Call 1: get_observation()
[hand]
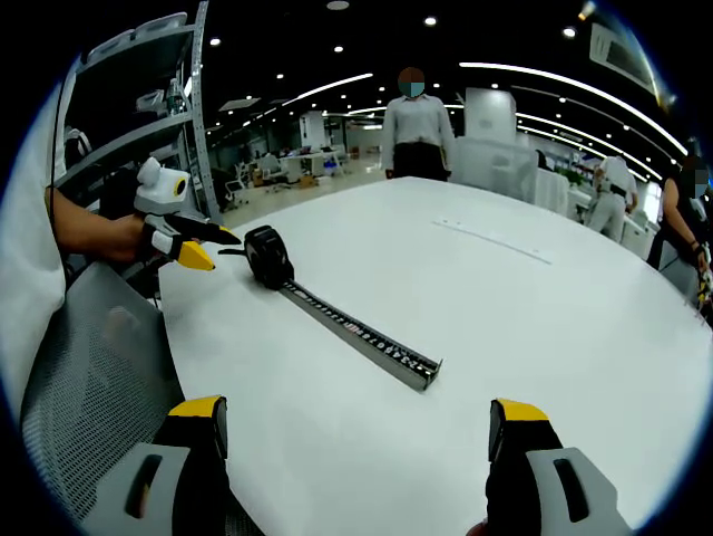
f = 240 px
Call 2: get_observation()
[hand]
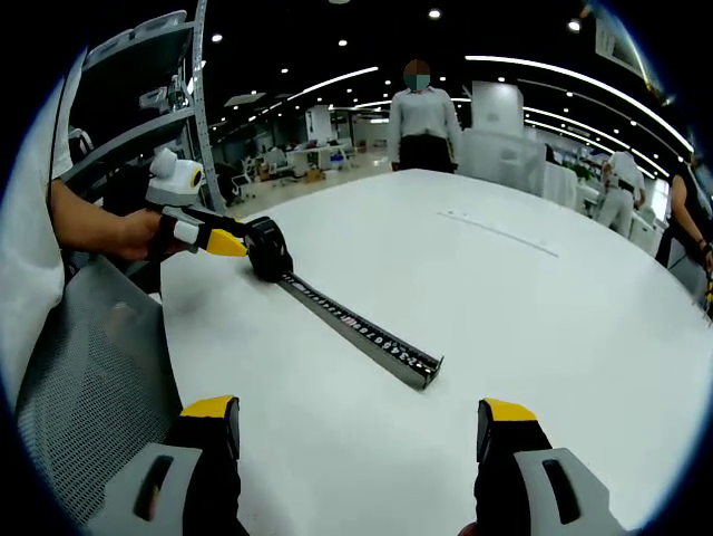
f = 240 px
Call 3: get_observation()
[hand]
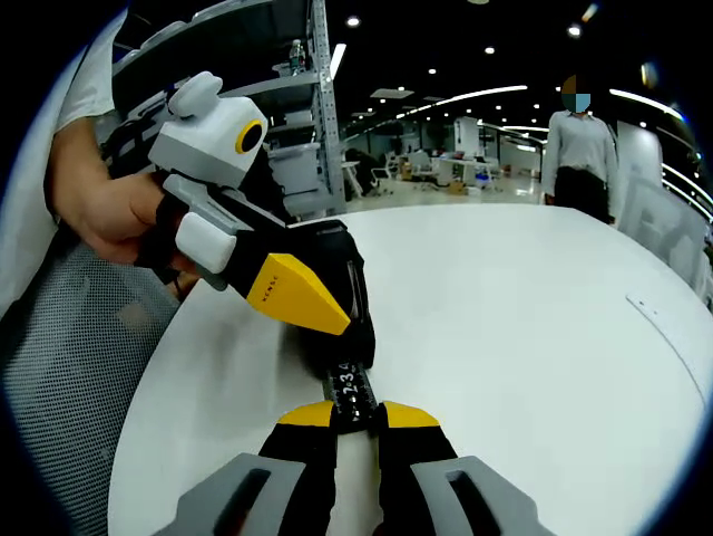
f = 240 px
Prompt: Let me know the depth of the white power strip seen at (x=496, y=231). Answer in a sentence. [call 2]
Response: The depth of the white power strip seen at (x=496, y=231) is 40.2 cm.

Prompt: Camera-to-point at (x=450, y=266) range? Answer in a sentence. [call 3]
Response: In camera coordinates, the point at (x=450, y=266) has a depth of 26.6 cm.

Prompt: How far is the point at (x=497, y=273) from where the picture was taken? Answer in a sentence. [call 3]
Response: The distance between the lens and the point at (x=497, y=273) is 23.9 cm.

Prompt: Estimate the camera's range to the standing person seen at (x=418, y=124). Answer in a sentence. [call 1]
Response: Looking through the camera, the standing person seen at (x=418, y=124) is about 123.6 cm away.

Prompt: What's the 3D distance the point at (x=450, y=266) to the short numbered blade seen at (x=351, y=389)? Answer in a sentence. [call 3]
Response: Going straight from the point at (x=450, y=266) to the short numbered blade seen at (x=351, y=389) covers 20.2 cm.

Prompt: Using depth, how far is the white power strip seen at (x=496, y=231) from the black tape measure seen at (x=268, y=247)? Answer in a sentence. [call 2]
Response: Measured point to point, the white power strip seen at (x=496, y=231) and the black tape measure seen at (x=268, y=247) are 40.9 cm apart.

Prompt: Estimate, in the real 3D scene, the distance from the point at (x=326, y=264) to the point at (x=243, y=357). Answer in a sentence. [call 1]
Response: The Euclidean distance from the point at (x=326, y=264) to the point at (x=243, y=357) measures 20.0 cm.

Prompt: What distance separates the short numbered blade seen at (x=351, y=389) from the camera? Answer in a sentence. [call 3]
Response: The range from the camera to the short numbered blade seen at (x=351, y=389) is 11.7 cm.

